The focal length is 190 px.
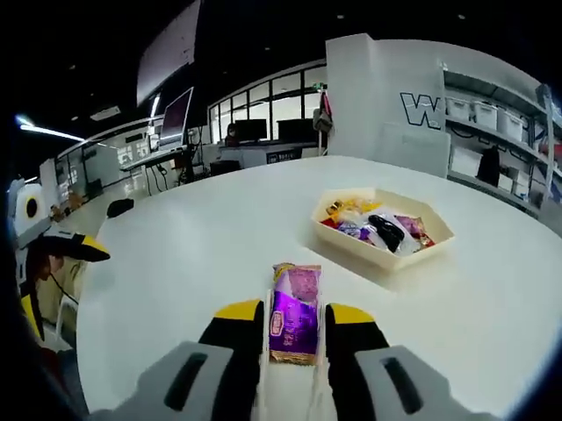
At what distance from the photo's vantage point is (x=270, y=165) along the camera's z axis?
2.566 feet

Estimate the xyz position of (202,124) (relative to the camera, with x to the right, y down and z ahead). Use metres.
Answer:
(-1.190, -1.255, 2.013)

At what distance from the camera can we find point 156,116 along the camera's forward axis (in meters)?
4.030

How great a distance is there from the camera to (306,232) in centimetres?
26.0

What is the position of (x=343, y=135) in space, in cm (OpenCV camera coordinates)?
(70.5, -114.4, 226.8)

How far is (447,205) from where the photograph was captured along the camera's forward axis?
0.353 metres

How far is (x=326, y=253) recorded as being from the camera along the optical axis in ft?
0.710

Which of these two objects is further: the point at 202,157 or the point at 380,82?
the point at 202,157

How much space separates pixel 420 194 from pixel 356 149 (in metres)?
2.076

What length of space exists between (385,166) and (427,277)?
79.4cm

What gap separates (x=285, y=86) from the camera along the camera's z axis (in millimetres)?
3173

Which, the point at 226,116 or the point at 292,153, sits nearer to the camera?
the point at 292,153

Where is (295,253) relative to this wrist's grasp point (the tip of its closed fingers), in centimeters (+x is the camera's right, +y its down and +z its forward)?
(-0.7, -1.5, 9.1)

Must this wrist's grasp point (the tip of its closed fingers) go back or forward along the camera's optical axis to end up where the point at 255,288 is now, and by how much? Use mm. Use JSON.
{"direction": "forward", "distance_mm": 40}

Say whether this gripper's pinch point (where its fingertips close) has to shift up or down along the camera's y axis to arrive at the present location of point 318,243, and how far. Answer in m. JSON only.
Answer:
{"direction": "up", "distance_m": 0.024}

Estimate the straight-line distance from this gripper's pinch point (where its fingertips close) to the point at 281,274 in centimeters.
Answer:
2.5

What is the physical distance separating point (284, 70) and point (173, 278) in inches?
166.67

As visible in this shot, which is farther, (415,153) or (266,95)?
(266,95)

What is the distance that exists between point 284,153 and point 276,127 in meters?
1.985

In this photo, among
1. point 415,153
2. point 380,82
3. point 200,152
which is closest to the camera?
point 415,153

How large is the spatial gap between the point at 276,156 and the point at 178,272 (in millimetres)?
2122

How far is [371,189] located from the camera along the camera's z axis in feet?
1.089

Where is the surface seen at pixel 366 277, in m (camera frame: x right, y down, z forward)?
(0.077, 0.061, 0.174)

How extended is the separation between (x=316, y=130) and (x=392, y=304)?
256.6cm

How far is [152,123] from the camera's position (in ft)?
13.270

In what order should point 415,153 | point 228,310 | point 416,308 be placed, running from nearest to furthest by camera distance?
point 228,310 < point 416,308 < point 415,153

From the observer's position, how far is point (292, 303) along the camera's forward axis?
11.8 cm
